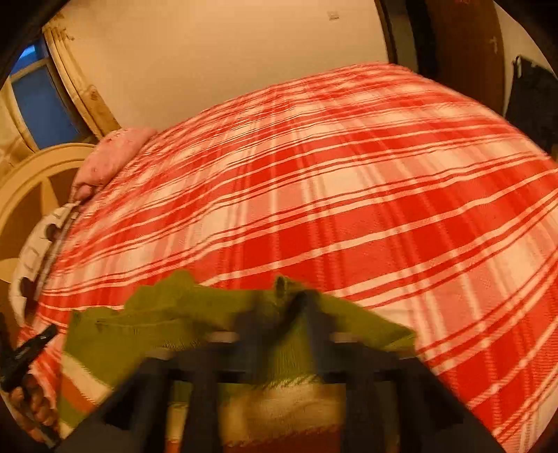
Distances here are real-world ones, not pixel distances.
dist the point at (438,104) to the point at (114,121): 1940 mm.
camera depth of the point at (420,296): 135 mm.
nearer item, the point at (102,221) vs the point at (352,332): The point at (352,332).
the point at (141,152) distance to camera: 811 mm.
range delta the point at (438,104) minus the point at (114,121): -784 mm.
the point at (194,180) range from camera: 373 mm.
